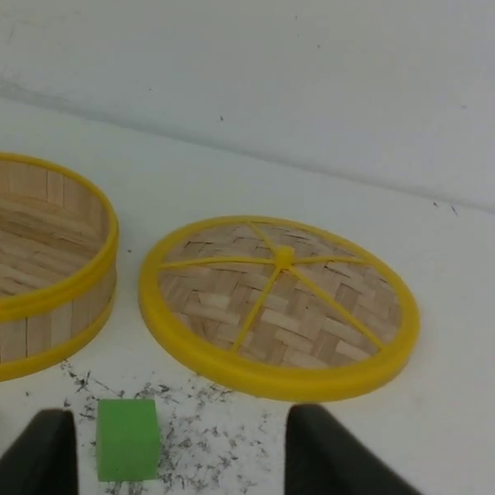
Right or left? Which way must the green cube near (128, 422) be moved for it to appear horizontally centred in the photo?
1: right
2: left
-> 1
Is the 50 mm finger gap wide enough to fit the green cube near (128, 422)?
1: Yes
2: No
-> 1
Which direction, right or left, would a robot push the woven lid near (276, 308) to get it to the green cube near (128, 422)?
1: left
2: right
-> 1
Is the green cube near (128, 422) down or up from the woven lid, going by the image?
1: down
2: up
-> 1
